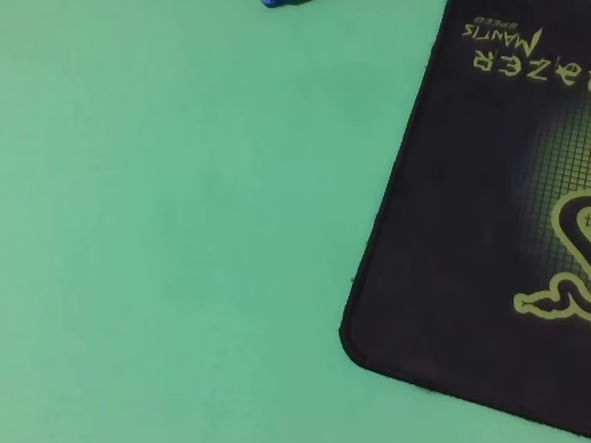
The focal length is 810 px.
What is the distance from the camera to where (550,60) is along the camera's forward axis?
1.469ft

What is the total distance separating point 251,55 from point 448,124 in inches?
4.75

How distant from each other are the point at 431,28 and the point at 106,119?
0.193 metres

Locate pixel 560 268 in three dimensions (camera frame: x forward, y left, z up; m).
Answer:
(0.387, -0.124, -0.022)

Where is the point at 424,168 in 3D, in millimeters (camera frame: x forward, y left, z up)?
(419, -67, 27)

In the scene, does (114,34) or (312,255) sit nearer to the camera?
(312,255)

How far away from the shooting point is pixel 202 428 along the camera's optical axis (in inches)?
14.26

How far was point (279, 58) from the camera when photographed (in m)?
0.463

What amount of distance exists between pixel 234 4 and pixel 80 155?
133 mm

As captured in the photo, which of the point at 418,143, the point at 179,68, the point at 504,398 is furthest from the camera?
the point at 179,68

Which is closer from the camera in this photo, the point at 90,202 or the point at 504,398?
the point at 504,398

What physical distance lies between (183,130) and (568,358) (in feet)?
0.741

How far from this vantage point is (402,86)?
0.448 m

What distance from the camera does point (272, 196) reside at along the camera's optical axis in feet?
1.371

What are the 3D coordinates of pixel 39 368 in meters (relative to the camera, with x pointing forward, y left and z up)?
(0.380, 0.119, -0.068)

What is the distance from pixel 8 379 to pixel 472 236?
0.229m

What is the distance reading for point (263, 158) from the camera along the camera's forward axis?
42.9 cm

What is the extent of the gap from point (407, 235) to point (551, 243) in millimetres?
68

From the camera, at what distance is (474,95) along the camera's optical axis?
1.442 feet

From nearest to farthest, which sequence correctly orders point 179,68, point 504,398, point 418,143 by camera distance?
point 504,398
point 418,143
point 179,68

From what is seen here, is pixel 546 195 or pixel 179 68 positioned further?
pixel 179 68

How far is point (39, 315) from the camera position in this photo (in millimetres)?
394

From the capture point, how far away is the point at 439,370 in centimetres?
36.7
